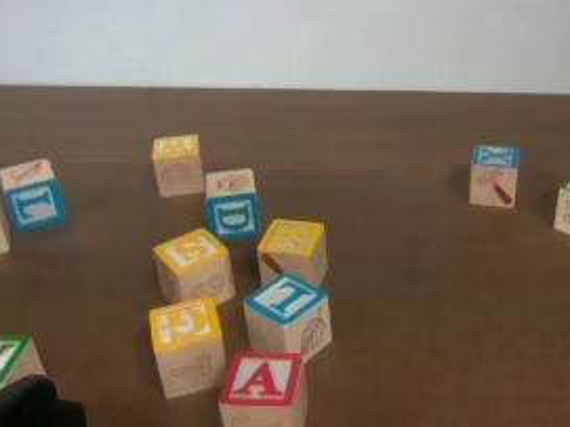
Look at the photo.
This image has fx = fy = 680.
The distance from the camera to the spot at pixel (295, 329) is 33 centimetres.
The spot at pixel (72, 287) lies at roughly 42 centimetres from the camera.
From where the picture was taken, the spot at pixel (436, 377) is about 33 centimetres away.
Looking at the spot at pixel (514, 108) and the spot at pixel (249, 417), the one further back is the spot at pixel (514, 108).
